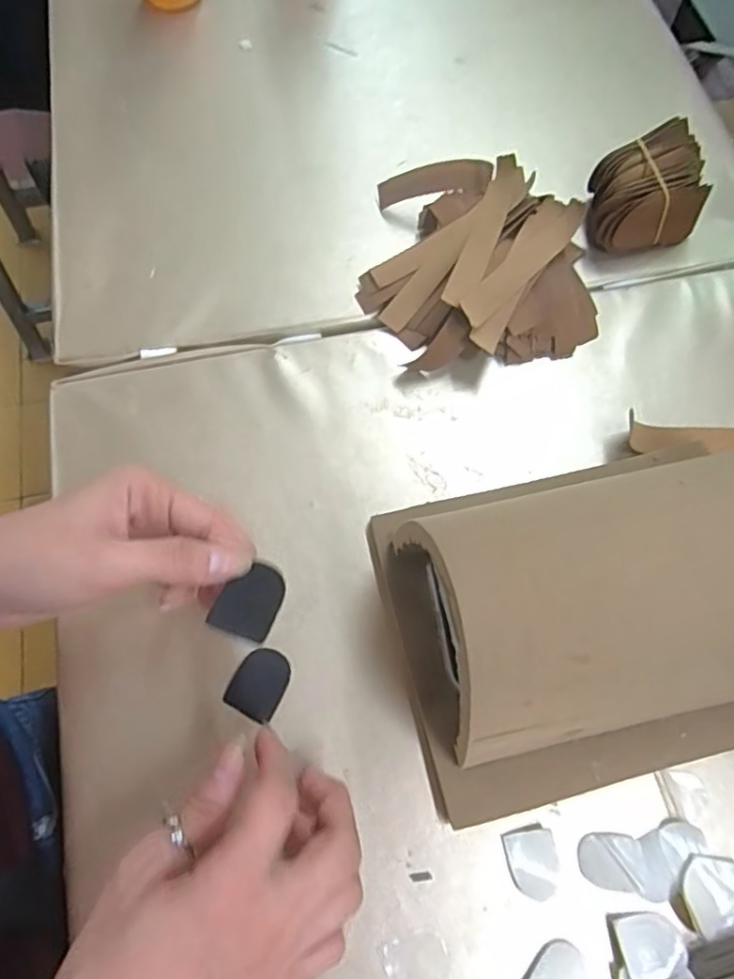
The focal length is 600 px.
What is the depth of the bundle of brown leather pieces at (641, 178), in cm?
41.2
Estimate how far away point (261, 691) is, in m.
0.309
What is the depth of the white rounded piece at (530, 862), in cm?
28.4
